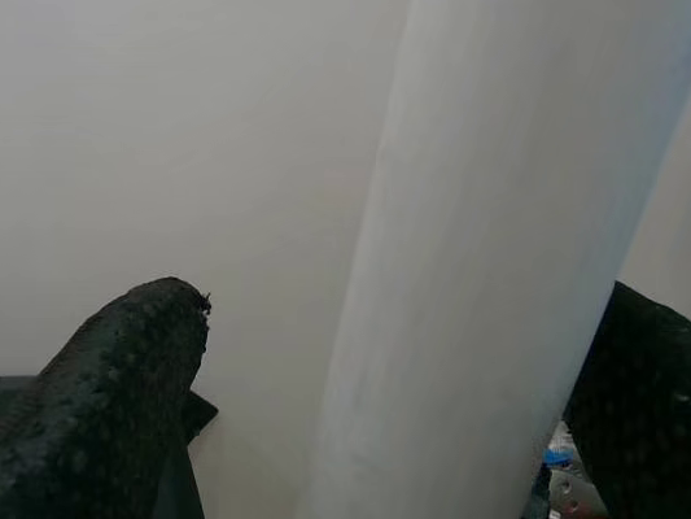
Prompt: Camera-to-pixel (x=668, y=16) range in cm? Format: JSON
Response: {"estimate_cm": 6.1}

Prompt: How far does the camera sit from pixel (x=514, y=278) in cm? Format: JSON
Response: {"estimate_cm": 6.5}

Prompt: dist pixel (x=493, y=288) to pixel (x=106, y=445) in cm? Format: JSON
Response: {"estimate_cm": 5.0}

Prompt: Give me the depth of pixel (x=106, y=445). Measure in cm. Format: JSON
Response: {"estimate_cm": 6.2}

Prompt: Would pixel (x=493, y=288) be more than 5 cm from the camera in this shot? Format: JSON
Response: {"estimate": true}

